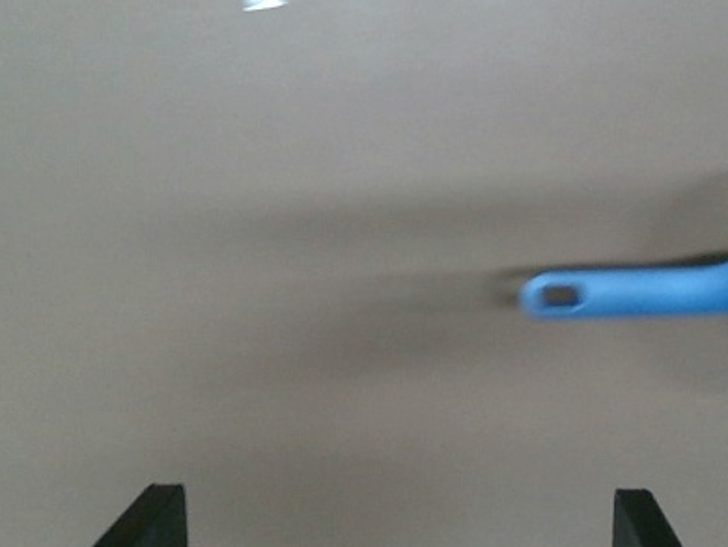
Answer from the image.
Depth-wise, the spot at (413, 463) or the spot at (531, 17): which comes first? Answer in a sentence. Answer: In this photo, of the spot at (413, 463) and the spot at (531, 17), the one closer to the camera is the spot at (531, 17).
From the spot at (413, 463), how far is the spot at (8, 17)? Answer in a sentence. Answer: The direct distance between the spot at (413, 463) and the spot at (8, 17) works out to 0.421 m.
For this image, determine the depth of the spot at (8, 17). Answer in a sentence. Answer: The distance from the camera to the spot at (8, 17) is 0.495 m.
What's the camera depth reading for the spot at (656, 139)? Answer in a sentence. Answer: Along the camera's viewing axis, the spot at (656, 139) is 0.488 m out.
